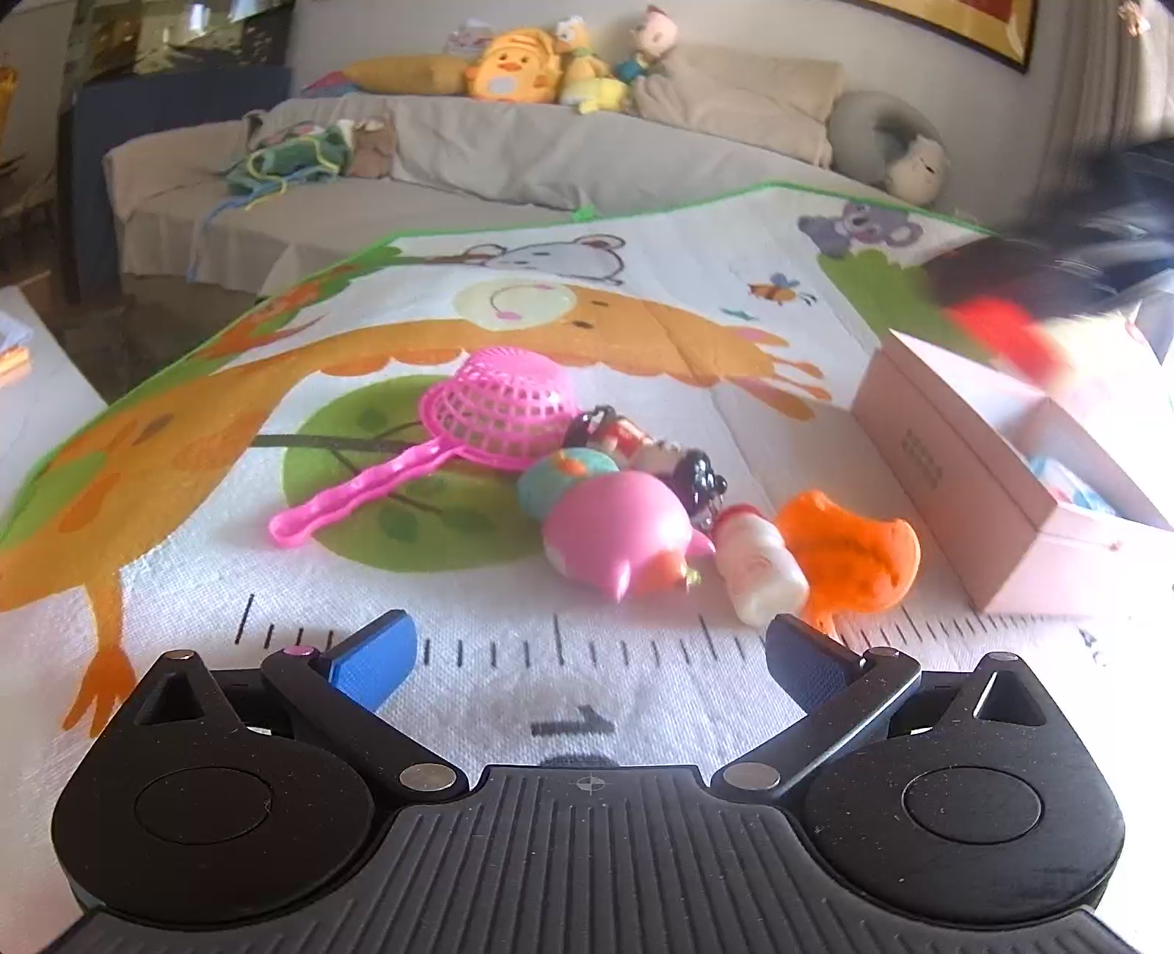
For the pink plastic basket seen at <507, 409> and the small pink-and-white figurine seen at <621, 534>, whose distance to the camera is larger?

pink plastic basket

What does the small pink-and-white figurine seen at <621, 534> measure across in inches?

1.7

